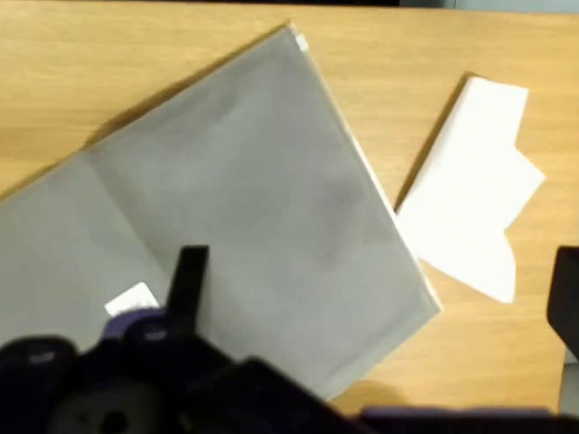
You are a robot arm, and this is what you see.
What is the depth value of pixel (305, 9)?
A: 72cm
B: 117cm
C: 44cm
C

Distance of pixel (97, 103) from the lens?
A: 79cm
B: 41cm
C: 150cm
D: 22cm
B

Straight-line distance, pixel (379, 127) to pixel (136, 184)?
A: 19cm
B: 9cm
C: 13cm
A

